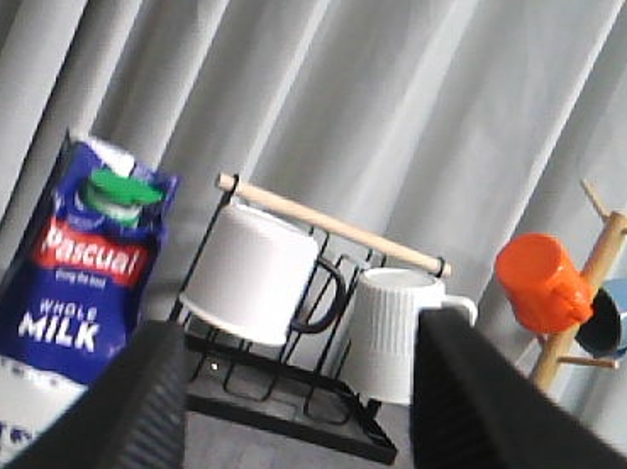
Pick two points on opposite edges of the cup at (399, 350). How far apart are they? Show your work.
Real size ~ 11.1 cm
Opposite edges: (383, 400), (425, 275)
Size in pixels = sqrt((425 - 383)**2 + (400 - 275)**2) = 132 px
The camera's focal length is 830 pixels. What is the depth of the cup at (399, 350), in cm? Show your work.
Depth = focal length * real size / size in pixels = 830 * 11.1 / 132 = 69.8 cm
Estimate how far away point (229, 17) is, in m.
0.824
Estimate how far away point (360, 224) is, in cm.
86.2
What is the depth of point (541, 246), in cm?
78.8
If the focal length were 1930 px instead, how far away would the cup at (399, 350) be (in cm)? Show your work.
Depth = focal length * real size / size in pixels = 1930 * 11.1 / 132 = 162.3 cm
